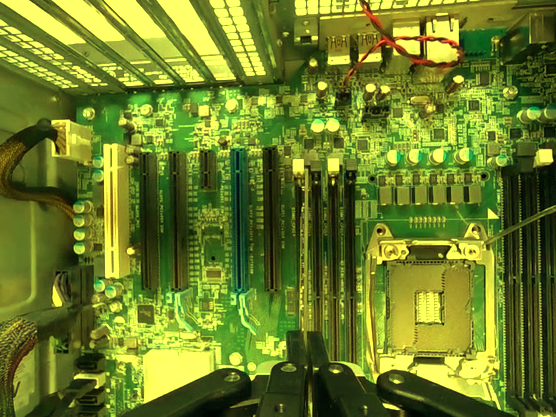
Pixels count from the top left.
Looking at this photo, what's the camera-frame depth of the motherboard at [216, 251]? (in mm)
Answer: 226
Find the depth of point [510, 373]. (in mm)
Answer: 201
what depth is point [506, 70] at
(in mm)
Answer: 205
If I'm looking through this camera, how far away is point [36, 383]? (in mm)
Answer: 213
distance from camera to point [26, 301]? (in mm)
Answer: 203
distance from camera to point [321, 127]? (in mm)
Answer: 210
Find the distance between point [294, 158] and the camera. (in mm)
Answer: 220
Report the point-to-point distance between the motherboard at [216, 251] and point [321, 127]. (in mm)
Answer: 104
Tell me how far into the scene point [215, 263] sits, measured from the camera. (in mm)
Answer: 225
